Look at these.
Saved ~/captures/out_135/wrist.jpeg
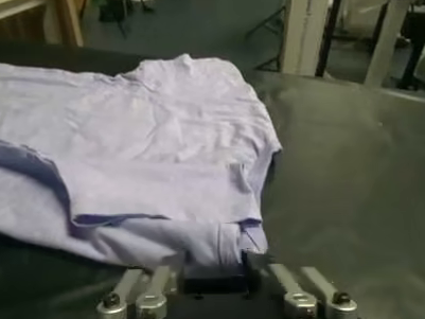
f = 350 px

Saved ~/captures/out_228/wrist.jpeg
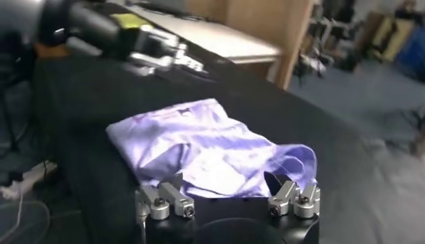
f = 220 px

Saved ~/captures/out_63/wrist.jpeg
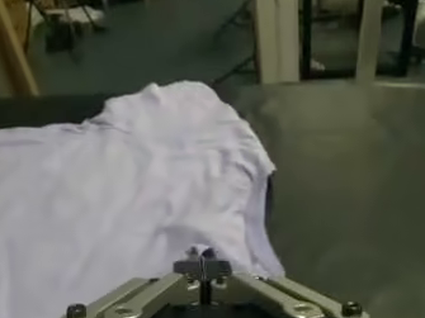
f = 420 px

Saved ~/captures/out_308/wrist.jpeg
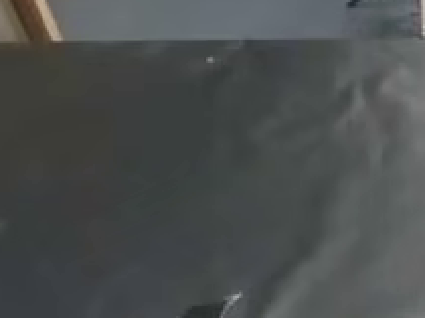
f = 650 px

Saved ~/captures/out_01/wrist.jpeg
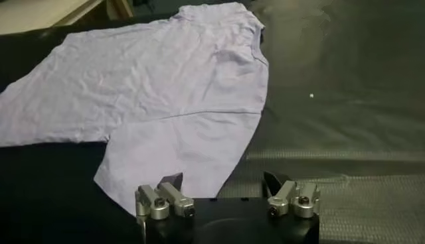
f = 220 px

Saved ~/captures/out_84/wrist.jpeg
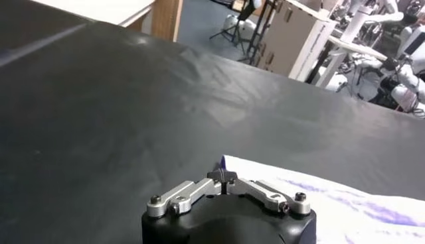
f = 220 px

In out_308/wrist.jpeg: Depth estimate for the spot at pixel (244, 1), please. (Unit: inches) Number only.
104.5
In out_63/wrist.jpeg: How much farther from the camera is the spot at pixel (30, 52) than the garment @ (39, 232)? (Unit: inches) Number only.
129.5
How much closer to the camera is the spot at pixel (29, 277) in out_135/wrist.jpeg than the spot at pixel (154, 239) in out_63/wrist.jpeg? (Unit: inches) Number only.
4.7
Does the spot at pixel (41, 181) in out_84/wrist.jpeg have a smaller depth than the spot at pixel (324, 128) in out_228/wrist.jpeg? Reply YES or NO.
YES
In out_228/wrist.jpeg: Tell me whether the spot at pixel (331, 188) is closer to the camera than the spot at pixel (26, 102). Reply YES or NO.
YES
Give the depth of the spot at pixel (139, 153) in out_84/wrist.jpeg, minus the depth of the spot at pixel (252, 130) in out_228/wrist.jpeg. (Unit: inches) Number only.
-8.4
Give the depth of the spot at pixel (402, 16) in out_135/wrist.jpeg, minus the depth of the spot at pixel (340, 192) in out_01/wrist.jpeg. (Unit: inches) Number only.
40.3
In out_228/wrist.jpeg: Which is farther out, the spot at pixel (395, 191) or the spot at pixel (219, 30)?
spot at pixel (219, 30)
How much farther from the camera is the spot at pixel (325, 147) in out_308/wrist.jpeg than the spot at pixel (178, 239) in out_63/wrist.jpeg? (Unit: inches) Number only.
3.0
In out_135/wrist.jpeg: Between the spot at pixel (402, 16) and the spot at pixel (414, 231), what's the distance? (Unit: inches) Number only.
46.6
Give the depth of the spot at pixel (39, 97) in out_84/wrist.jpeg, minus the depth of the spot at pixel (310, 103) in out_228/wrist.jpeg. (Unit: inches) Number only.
-14.0
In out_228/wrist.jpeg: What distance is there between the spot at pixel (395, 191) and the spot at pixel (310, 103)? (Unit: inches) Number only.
12.3
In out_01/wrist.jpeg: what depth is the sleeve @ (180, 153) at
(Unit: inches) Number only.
10.6
